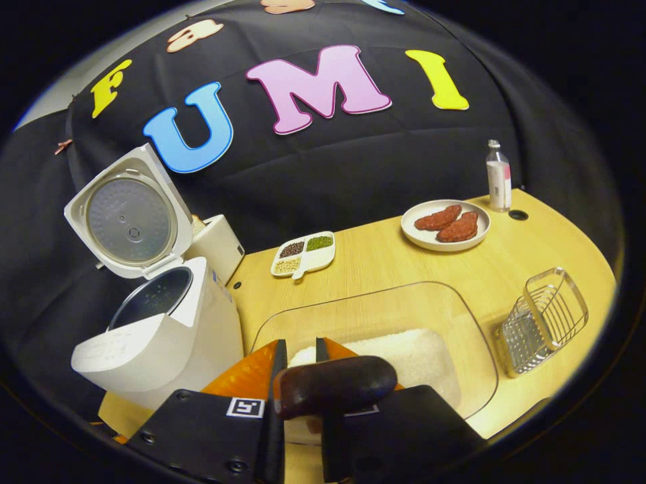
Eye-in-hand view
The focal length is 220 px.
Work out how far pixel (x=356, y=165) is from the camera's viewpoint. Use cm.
approx. 58.9 cm
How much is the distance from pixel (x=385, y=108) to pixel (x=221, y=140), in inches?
approx. 19.6 in
